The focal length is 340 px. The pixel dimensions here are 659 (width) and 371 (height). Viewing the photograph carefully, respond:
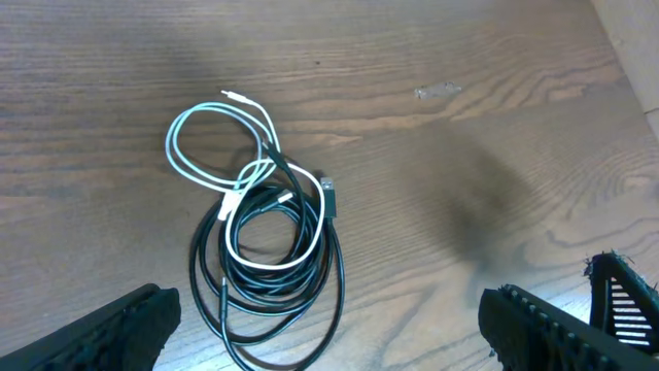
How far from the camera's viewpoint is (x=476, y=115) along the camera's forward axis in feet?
1.507

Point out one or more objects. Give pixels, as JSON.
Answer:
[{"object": "cables", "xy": [229, 222]}]

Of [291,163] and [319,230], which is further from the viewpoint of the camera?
[291,163]

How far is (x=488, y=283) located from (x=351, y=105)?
265mm

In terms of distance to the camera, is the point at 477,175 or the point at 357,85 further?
the point at 477,175

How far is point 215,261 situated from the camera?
0.944 feet

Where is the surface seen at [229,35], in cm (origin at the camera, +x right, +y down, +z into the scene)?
(-10.7, -15.6, 34.6)

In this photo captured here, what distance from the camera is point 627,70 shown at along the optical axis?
0.654 metres

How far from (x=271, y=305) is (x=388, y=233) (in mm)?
144

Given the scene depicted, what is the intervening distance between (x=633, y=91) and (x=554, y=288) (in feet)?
1.610

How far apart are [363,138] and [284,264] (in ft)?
0.555

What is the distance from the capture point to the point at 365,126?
15.08 inches

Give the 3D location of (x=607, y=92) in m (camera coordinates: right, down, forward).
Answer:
(0.510, -0.174, 0.613)

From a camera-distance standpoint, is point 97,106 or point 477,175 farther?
point 477,175

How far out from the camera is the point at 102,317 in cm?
7.1

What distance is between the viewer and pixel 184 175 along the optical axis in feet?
0.964

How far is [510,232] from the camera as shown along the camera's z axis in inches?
16.93

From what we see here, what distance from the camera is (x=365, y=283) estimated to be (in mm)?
336
